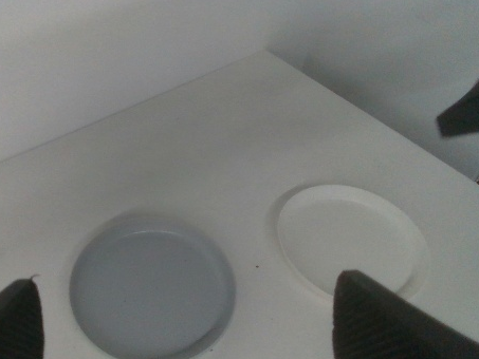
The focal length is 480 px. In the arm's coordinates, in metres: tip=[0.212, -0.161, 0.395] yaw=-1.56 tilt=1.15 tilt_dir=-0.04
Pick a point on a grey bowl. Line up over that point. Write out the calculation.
Grey bowl: at (149, 294)
Where the gripper would land: below the image
Offset right in the image ≈ -0.002 m
Offset up in the image ≈ 0.233 m
Image right, in the arm's axes = (cos(yaw), sin(yaw)) = (cos(-1.56), sin(-1.56)) = (0.011, -1.000)
Image up, in the arm's axes = (-sin(yaw), cos(yaw)) = (1.000, 0.011)
Move = offset right × image right + offset up × image up = -0.002 × (0.011, -1.000) + 0.233 × (1.000, 0.011) = (0.233, 0.005) m
New position = tip + move = (0.212, -0.161) + (0.233, 0.005) = (0.445, -0.156) m
Distance to move = √(0.233² + 0.005²) = 0.233 m
Lined up before the move (within 0.02 m)? 0.233 ≥ 0.02, so no
